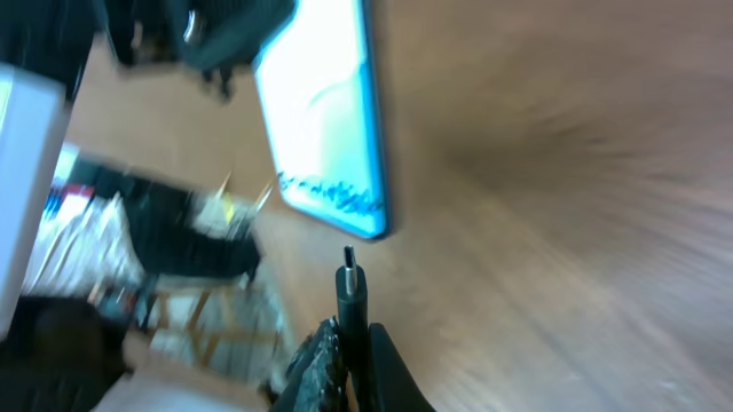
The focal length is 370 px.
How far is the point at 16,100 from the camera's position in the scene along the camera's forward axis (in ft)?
0.67

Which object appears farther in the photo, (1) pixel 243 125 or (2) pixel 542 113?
(1) pixel 243 125

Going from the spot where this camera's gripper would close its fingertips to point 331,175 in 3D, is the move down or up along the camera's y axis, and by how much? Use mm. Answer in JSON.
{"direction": "up", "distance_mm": 45}

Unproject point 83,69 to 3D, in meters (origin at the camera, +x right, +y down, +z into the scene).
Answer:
(-0.163, -0.079, 0.214)

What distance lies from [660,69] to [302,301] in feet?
2.02

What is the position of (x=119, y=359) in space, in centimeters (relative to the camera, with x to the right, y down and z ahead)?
(-20.4, 13.0, 30.8)

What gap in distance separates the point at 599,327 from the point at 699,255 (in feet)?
0.33

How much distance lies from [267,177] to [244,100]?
0.20 meters

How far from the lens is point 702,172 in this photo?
322 millimetres

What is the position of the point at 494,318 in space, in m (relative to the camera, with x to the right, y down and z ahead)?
(0.150, 0.131, 0.424)

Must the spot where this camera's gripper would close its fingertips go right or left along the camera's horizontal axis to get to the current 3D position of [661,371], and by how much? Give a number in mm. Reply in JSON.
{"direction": "right", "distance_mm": 249}

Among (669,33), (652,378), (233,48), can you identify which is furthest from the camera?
(669,33)

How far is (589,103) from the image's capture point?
40.7cm

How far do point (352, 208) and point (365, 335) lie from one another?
0.06 metres

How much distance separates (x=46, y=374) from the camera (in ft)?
0.84

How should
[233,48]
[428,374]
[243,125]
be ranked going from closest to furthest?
1. [233,48]
2. [428,374]
3. [243,125]

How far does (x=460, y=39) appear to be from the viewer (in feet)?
1.89

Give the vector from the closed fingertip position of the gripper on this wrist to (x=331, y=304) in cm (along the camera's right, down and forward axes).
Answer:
(-5.4, 13.8, 54.3)

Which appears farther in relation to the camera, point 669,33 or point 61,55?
point 669,33

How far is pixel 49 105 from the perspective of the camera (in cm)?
21.3

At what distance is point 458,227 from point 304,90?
39.0cm

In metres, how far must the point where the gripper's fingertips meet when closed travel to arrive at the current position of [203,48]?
0.13

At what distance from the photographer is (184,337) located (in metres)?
2.33

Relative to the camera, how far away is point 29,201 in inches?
8.99

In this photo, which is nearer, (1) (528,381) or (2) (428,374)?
(1) (528,381)

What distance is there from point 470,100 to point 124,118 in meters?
0.61

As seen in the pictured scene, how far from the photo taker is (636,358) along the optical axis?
1.054 ft
